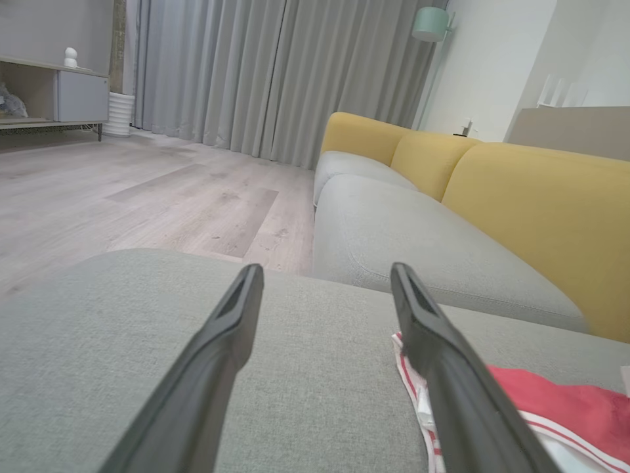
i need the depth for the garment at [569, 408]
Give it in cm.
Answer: Roughly 24.3 centimetres from the viewpoint.
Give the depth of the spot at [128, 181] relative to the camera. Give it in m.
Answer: About 1.796 metres from the camera.
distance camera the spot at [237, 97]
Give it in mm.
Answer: 3449 millimetres.
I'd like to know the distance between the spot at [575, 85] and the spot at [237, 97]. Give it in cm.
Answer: ~293.6 centimetres
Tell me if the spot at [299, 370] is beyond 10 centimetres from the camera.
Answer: Yes.
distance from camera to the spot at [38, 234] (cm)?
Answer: Approximately 107.6 centimetres.
